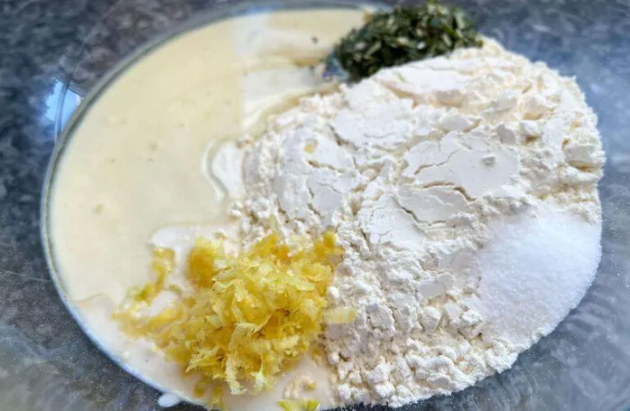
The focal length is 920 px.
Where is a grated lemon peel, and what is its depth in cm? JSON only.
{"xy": [240, 311], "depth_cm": 24.8}
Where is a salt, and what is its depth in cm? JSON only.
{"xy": [535, 274], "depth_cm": 25.7}
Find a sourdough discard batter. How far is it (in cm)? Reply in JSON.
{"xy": [174, 166], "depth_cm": 30.8}
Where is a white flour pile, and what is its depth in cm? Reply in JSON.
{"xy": [437, 214], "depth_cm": 26.6}
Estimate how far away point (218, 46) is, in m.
0.353
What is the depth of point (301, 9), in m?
0.371
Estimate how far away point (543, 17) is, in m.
0.344
